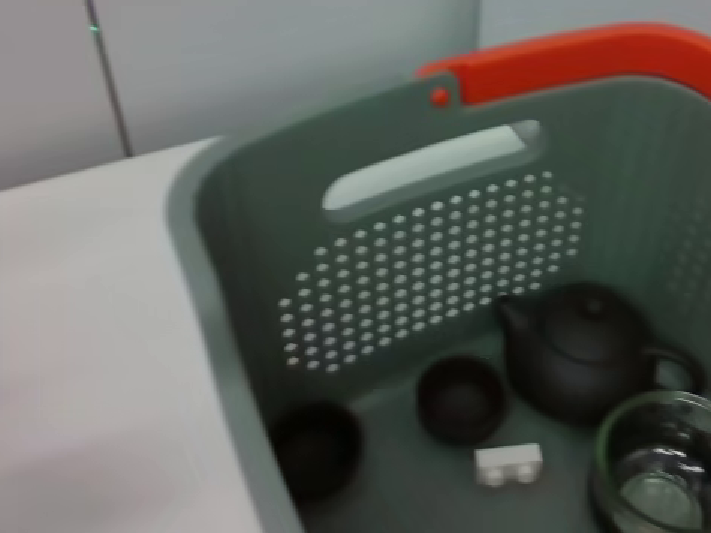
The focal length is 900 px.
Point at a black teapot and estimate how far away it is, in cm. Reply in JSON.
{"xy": [586, 354], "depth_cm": 46.0}
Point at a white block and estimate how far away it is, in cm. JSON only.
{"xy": [508, 461], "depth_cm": 44.6}
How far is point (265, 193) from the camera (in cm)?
36.1
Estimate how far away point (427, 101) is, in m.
0.39
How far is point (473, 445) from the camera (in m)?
0.47
